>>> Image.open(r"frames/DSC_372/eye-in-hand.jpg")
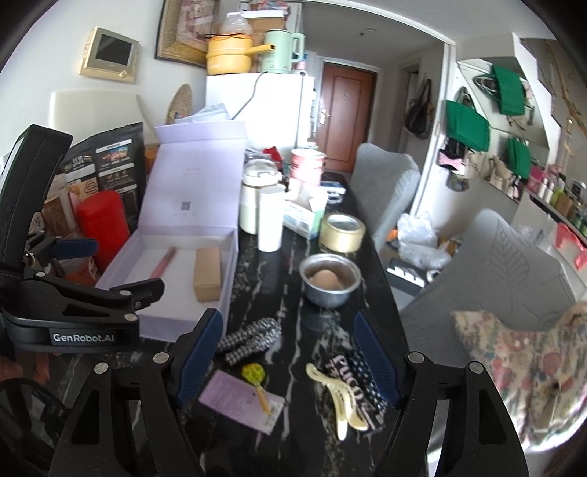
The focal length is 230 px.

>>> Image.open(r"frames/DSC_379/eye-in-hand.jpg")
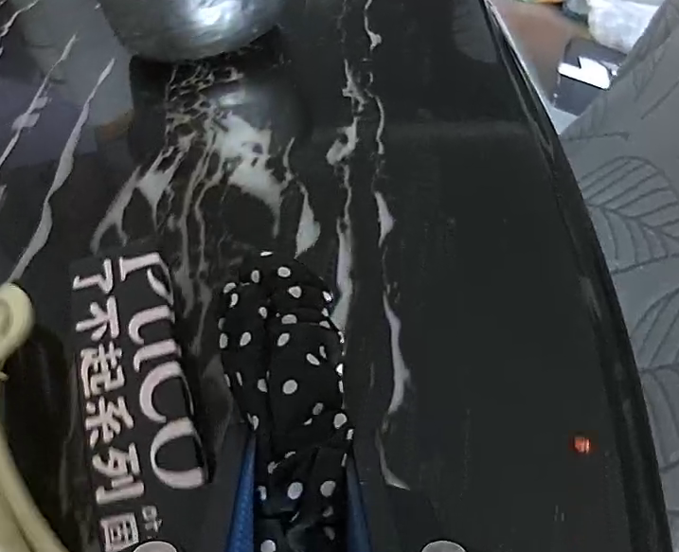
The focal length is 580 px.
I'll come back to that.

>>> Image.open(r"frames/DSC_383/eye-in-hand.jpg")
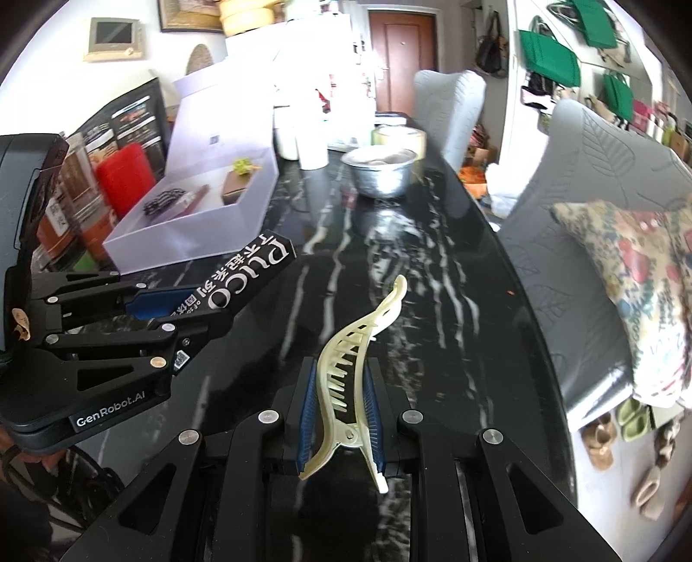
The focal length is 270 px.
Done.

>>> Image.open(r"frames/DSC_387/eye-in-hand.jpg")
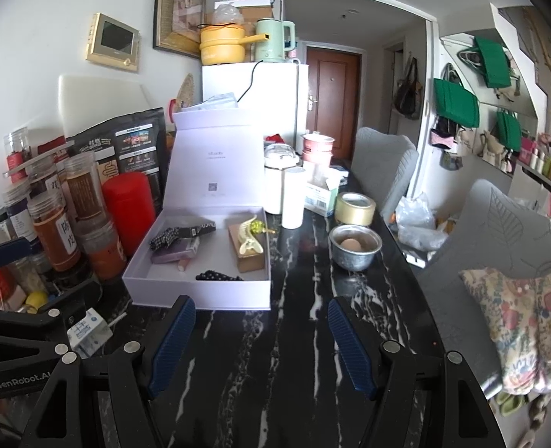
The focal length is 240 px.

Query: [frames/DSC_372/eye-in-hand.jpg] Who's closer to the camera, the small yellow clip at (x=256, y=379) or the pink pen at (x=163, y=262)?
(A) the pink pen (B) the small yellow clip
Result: (B)
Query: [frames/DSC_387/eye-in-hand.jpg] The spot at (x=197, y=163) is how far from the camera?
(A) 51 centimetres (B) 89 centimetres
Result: (A)
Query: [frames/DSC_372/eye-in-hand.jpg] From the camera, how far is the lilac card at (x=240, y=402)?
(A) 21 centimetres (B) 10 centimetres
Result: (A)
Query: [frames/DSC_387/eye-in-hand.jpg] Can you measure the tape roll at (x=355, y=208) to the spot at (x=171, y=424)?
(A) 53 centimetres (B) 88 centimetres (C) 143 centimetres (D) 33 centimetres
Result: (A)
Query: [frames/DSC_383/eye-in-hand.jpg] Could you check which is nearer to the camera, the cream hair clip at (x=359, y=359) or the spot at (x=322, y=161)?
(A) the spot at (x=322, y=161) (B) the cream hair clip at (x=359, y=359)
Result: (B)
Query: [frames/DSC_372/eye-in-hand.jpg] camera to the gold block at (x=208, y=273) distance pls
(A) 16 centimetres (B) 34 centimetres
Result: (B)
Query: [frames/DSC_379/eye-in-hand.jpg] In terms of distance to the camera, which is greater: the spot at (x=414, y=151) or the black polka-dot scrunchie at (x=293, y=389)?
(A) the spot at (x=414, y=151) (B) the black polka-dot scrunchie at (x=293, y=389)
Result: (A)
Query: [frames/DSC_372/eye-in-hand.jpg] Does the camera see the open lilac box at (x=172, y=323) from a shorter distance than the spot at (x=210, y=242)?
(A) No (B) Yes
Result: (B)
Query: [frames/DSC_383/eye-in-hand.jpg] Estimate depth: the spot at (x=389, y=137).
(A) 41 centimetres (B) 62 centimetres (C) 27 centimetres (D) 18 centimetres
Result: (A)
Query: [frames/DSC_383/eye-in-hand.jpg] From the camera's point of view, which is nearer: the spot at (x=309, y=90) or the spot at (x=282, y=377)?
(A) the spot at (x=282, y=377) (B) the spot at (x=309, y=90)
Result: (A)
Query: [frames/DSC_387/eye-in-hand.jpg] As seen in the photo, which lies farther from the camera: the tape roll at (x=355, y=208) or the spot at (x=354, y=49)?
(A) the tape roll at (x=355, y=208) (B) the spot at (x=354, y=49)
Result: (B)
